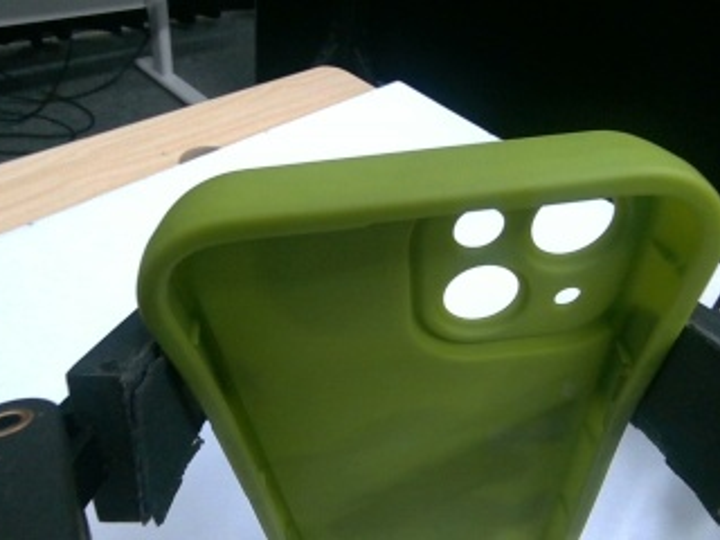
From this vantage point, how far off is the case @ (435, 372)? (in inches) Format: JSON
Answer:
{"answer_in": 3.4}
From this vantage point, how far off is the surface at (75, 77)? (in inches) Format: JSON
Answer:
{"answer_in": 66.1}
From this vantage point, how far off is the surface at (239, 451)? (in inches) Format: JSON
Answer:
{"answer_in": 3.3}
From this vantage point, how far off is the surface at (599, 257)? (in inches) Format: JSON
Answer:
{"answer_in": 3.0}
